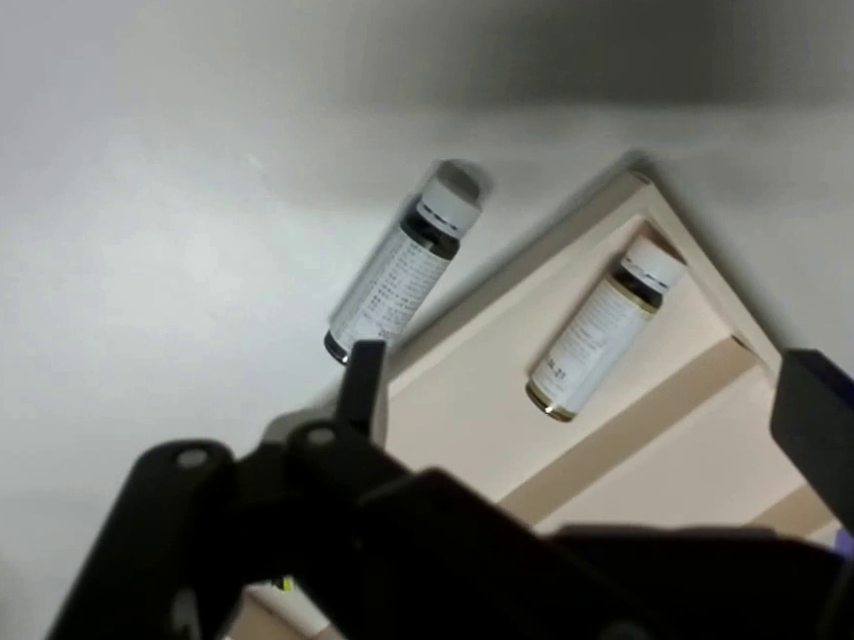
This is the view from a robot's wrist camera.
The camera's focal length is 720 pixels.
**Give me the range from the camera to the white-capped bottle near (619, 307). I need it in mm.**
274 mm

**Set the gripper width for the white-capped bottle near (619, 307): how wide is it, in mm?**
24 mm

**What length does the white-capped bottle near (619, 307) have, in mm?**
77 mm

